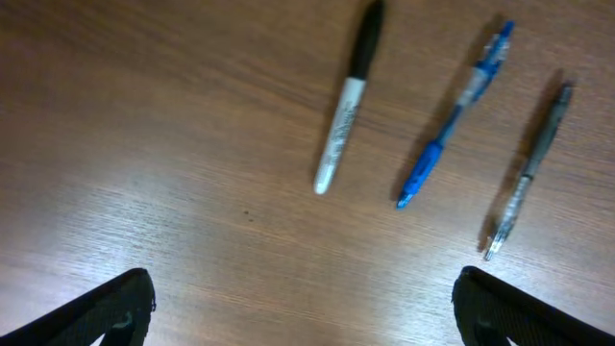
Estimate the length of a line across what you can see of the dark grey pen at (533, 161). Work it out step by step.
Actual span ≈ 14.3 cm
Edge pixels: (489, 259), (570, 82)
Span in the image = √((570 - 489)² + (259 - 82)²) = 195 px
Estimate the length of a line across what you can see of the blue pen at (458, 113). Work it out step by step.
Actual span ≈ 14.2 cm
Edge pixels: (402, 208), (513, 22)
Span in the image = √((513 - 402)² + (208 - 22)²) = 217 px
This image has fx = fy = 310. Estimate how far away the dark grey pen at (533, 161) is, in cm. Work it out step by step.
Distance = focal length · actual span / span in the image = 310 · 14.3 / 195 = 22.7 cm
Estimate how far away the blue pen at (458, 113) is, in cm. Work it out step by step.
Distance = focal length · actual span / span in the image = 310 · 14.2 / 217 = 20.3 cm
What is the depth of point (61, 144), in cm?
24.0
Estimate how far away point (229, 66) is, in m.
0.217
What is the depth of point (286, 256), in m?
0.262
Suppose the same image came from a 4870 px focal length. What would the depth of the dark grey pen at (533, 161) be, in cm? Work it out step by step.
Distance = focal length · actual span / span in the image = 4870 · 14.3 / 195 = 357.1 cm
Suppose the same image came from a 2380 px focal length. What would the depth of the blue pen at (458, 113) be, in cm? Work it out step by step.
Distance = focal length · actual span / span in the image = 2380 · 14.2 / 217 = 155.7 cm
